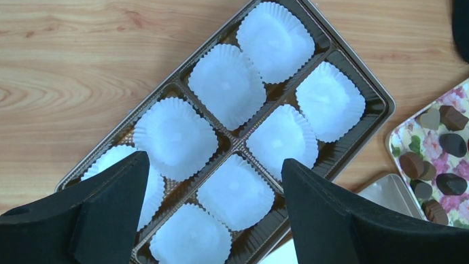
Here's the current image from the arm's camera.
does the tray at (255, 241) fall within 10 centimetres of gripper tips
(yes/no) no
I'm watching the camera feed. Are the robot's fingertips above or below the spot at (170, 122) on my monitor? below
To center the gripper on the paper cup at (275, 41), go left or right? right
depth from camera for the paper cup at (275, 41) 35.2 centimetres
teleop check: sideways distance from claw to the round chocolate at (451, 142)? right 31.2 centimetres
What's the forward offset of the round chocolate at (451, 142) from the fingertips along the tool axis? 15.5 centimetres
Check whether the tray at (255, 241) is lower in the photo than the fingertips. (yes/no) yes
